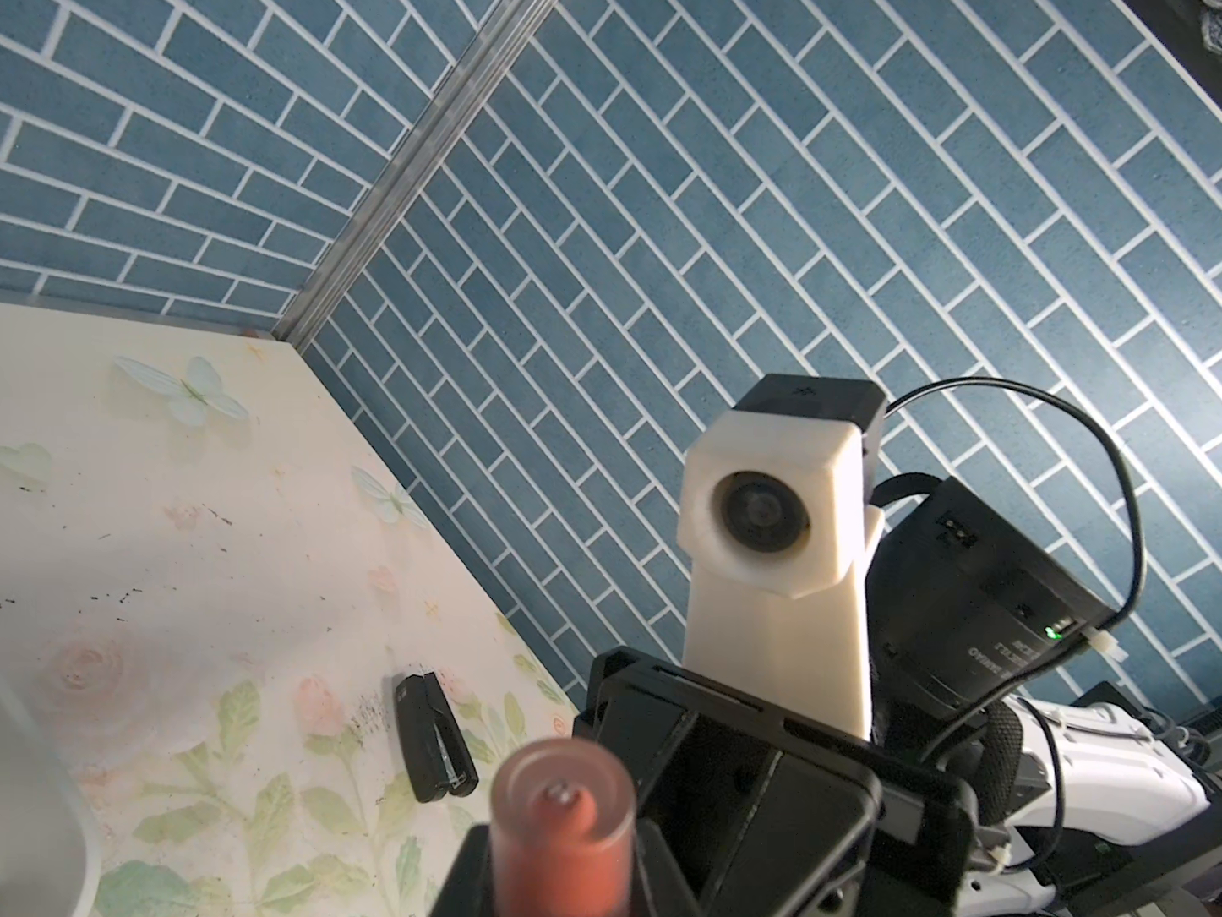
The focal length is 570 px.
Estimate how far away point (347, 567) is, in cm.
57.2
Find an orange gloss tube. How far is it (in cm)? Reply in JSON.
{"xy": [564, 788], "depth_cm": 7.4}
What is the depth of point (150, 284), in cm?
58.4
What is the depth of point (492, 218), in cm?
68.6
